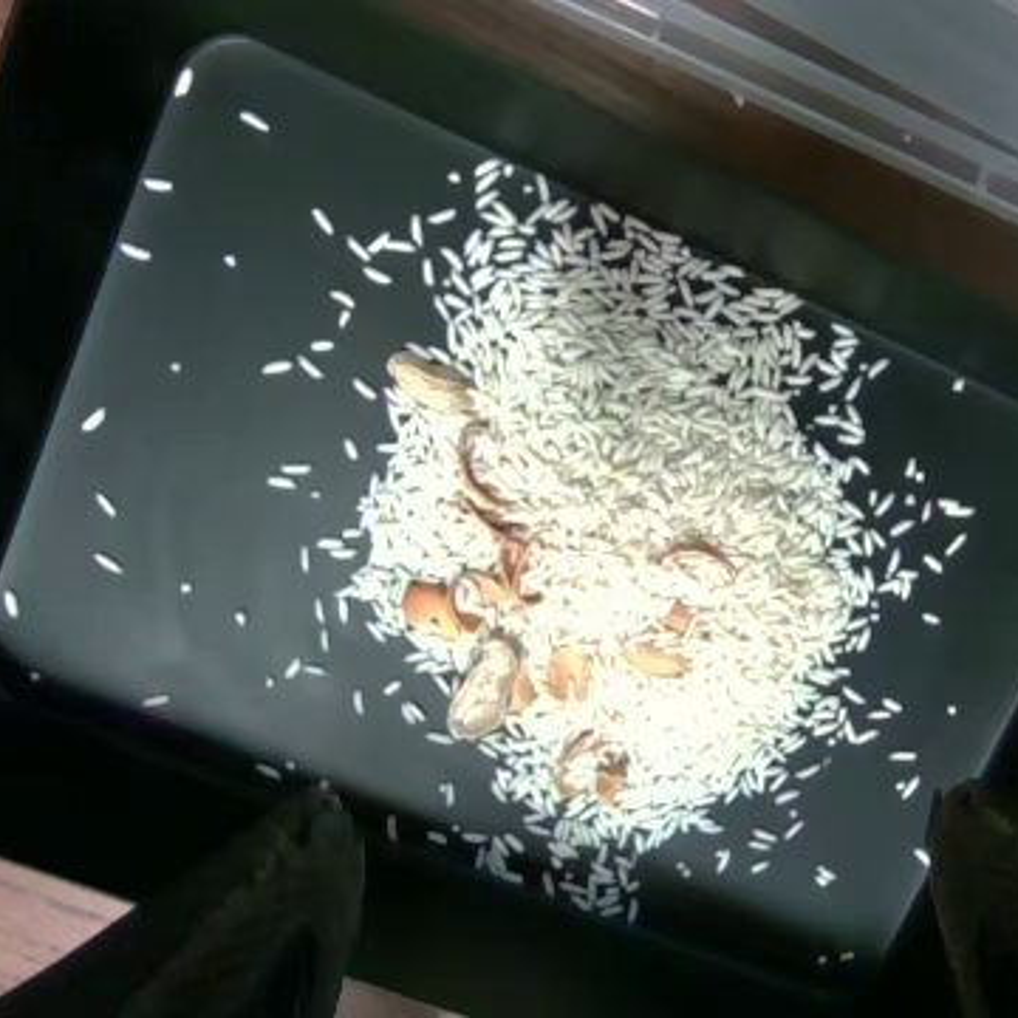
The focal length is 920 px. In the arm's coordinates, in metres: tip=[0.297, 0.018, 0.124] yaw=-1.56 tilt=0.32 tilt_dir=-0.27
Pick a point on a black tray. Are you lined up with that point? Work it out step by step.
Black tray: at (103, 807)
Spot straight below the gripper: (582, 571)
Offset right in the picture ≈ -0.111 m
Offset up in the picture ≈ -0.054 m
Picture right, in the arm's axes = (cos(yaw), sin(yaw)) = (cos(-1.56), sin(-1.56)) = (0.011, -1.000)
Picture up, in the arm's axes = (-sin(yaw), cos(yaw)) = (1.000, 0.011)
Move = offset right × picture right + offset up × picture up = -0.111 × (0.011, -1.000) + (-0.054) × (1.000, 0.011) = (-0.055, 0.110) m
Goal = tip + move = (0.297, 0.018) + (-0.055, 0.110) = (0.242, 0.128) m
Distance to move = √((-0.055)² + 0.110²) = 0.123 m
Lined up (within 0.02 m)? 0.123 ≥ 0.02, so no
